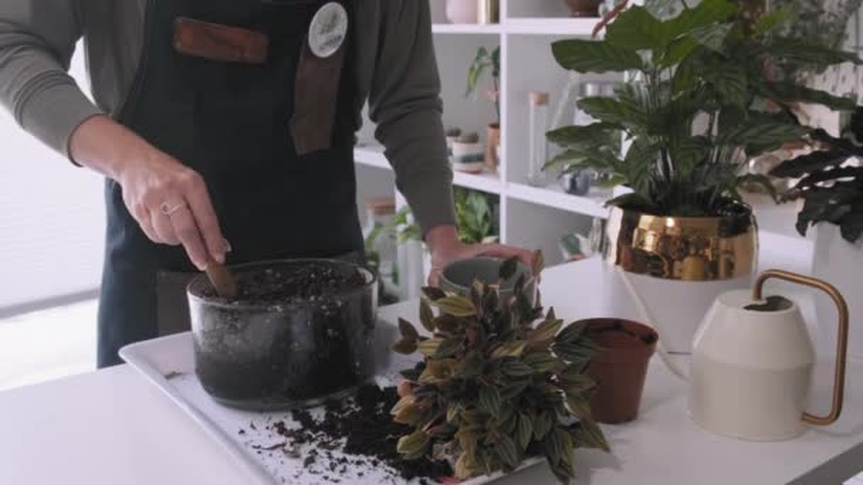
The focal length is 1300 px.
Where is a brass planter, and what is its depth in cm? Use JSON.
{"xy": [683, 246], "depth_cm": 168.5}
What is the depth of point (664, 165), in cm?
174.0
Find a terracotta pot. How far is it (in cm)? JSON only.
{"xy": [619, 368], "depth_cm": 149.5}
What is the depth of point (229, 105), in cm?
197.5
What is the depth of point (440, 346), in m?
1.403
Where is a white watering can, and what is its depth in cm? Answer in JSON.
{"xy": [755, 363], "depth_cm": 146.0}
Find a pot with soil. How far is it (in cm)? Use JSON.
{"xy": [286, 333], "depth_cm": 151.4}
